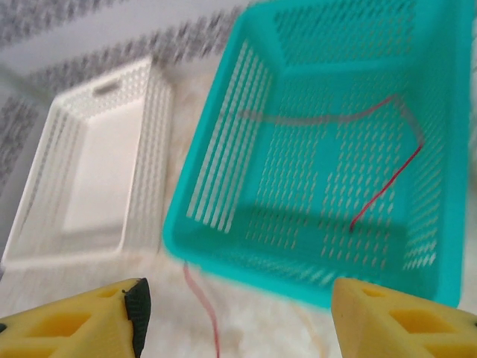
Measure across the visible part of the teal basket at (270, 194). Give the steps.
Physical span ≈ 25.9 cm
Opposite edges: (191, 145), (467, 156)
Apparent span = √((467 − 191)² + (156 − 145)²) = 276 px
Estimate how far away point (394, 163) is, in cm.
33.6
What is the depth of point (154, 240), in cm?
42.9
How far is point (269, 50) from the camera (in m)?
0.427
